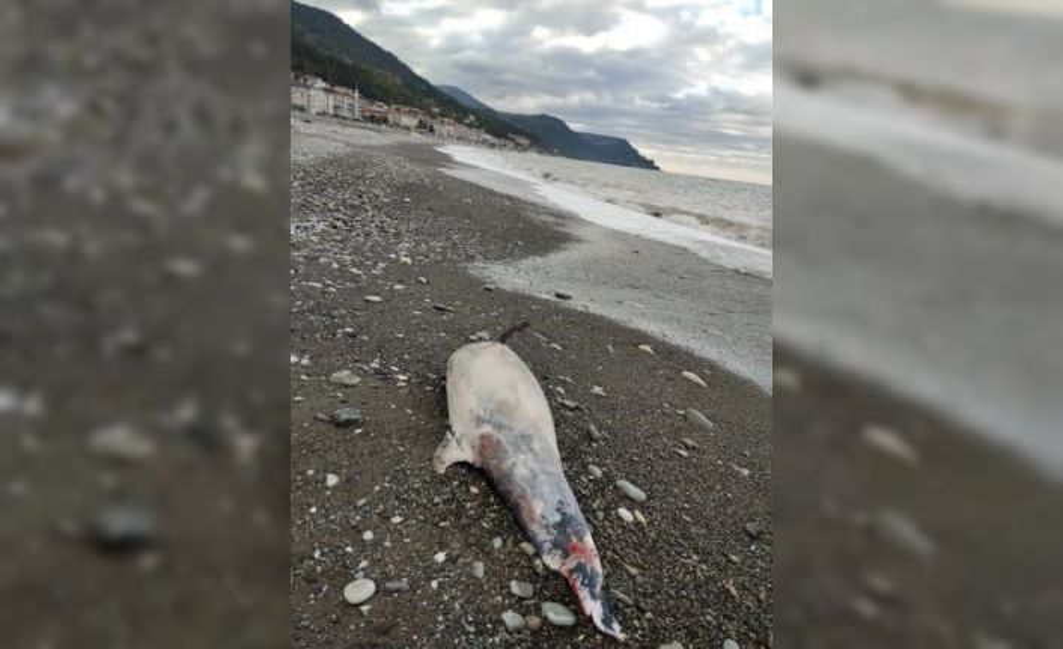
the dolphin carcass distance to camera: 7 feet
